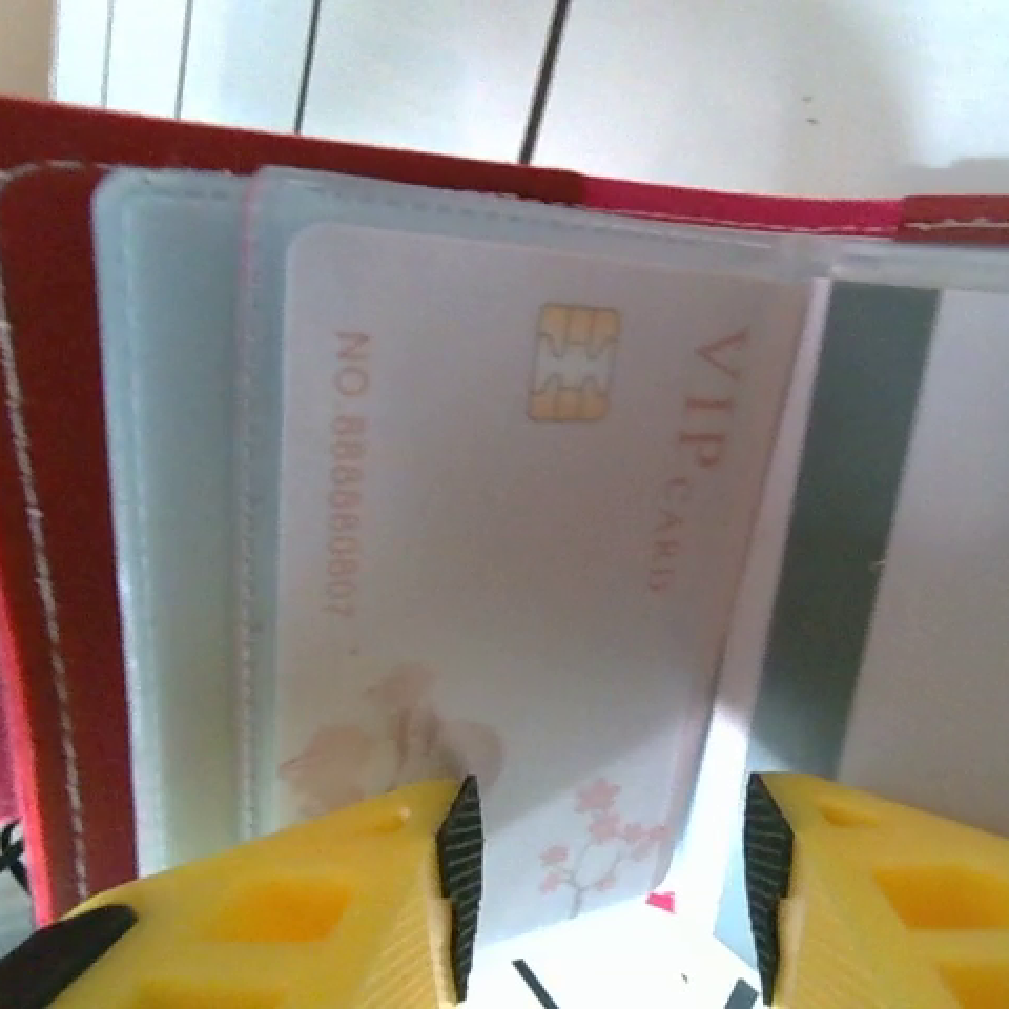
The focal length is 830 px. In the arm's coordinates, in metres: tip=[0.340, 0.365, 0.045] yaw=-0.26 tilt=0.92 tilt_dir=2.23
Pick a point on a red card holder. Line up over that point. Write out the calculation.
Red card holder: pixel (7, 423)
Spot straight below the gripper: (725, 782)
Gap right in the image ≈ -0.013 m
Gap up in the image ≈ 0.042 m
Image right, in the arm's axes = (cos(yaw), sin(yaw)) = (cos(-0.26), sin(-0.26)) = (0.966, -0.257)
Image up, in the arm's axes = (-sin(yaw), cos(yaw)) = (0.257, 0.966)
Move = gap right × image right + gap up × image up = -0.013 × (0.966, -0.257) + 0.042 × (0.257, 0.966) = (-0.002, 0.044) m
New position = tip + move = (0.340, 0.365) + (-0.002, 0.044) = (0.338, 0.409) m
Distance to move = √((-0.002)² + 0.044²) = 0.044 m
Lined up before moving (within 0.02 m)? 0.044 ≥ 0.02, so no
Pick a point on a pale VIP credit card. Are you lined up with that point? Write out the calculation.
Pale VIP credit card: pixel (530, 545)
Spot straight below the gripper: (725, 782)
Gap right in the image ≈ 0.000 m
Gap up in the image ≈ 0.031 m
Image right, in the arm's axes = (cos(yaw), sin(yaw)) = (cos(-0.26), sin(-0.26)) = (0.966, -0.257)
Image up, in the arm's axes = (-sin(yaw), cos(yaw)) = (0.257, 0.966)
Move = gap right × image right + gap up × image up = 0.000 × (0.966, -0.257) + 0.031 × (0.257, 0.966) = (0.008, 0.030) m
New position = tip + move = (0.340, 0.365) + (0.008, 0.030) = (0.348, 0.395) m
Distance to move = √(0.008² + 0.030²) = 0.031 m
Lined up (within 0.02 m)? 0.031 ≥ 0.02, so no
